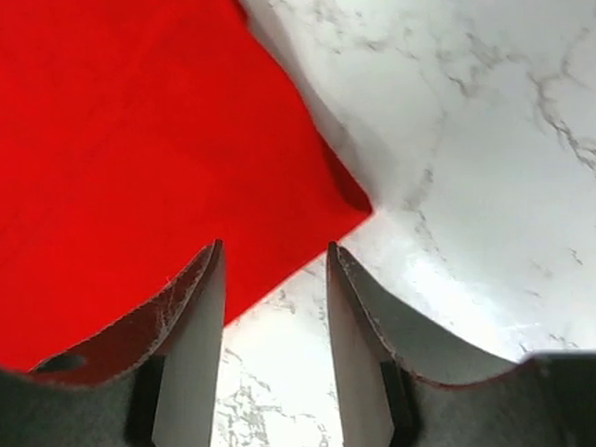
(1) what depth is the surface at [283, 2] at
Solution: Approximately 19.1 cm.
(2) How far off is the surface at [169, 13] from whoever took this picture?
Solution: Approximately 21.7 cm.
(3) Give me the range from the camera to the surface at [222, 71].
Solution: Approximately 20.8 cm.
